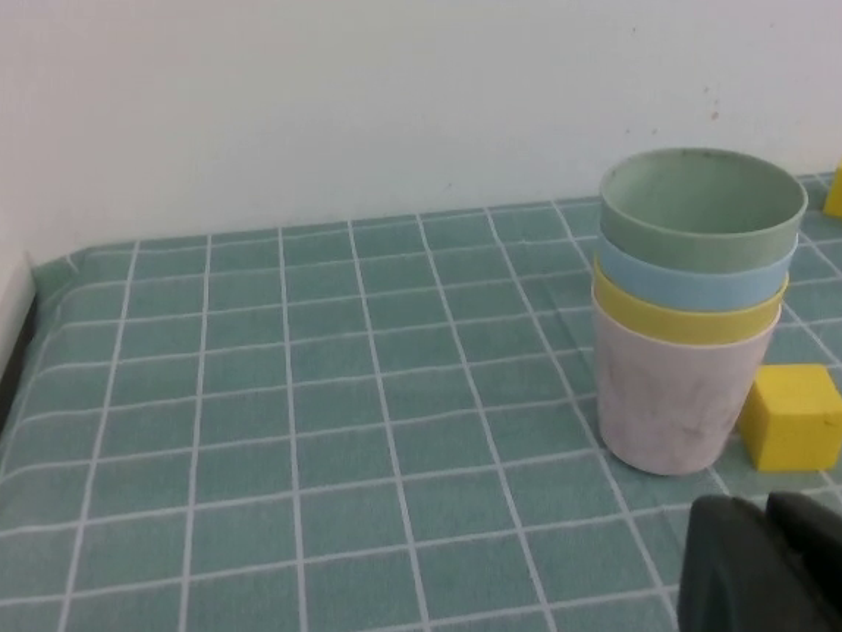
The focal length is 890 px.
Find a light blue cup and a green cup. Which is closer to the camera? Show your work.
Light blue cup: at (662, 286), depth ≈ 35.0 cm
Green cup: at (700, 210), depth ≈ 38.8 cm
Depths: 35.0 < 38.8
Answer: light blue cup
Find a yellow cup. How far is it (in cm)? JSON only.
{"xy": [652, 320], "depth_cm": 35.9}
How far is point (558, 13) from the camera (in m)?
0.584
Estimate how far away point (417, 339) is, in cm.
52.2
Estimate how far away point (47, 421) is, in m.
0.472
